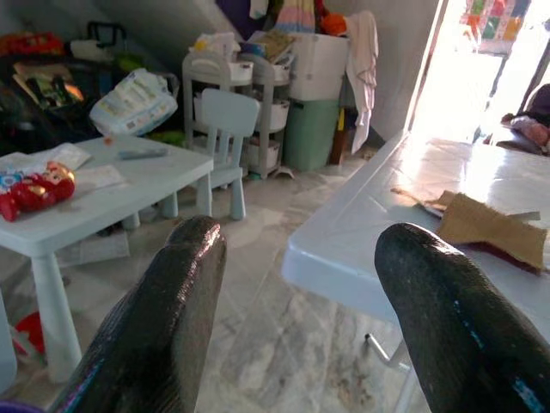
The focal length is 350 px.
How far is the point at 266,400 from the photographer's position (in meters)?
0.98

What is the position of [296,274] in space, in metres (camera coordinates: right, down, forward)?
(0.020, 0.069, 0.346)

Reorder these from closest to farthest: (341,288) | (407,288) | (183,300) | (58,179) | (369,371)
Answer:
(183,300) → (407,288) → (341,288) → (58,179) → (369,371)

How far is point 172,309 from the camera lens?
6.2 cm

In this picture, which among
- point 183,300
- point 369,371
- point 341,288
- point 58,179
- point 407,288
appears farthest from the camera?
point 369,371

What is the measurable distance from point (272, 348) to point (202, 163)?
2.233ft

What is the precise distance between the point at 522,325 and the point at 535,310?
29.9 cm

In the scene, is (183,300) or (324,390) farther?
(324,390)

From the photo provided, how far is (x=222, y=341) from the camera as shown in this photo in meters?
1.14

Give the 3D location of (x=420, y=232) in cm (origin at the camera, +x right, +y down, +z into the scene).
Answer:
(3.6, 0.7, 8.7)

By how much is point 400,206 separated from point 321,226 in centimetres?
14.0

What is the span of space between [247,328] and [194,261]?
1.19m

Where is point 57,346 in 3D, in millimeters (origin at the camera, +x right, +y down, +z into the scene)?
(-572, 368, 907)

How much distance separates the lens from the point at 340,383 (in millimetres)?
1048

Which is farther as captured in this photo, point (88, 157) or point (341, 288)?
point (88, 157)

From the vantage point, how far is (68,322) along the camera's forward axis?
0.91 m

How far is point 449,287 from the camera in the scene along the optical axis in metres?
0.07

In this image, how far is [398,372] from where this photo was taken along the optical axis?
1.10m

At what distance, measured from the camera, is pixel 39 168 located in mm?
951

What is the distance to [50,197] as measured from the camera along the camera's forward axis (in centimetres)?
86.7

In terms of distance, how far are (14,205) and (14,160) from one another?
39.2 centimetres

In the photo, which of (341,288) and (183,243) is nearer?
(183,243)

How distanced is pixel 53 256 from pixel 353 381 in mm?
900
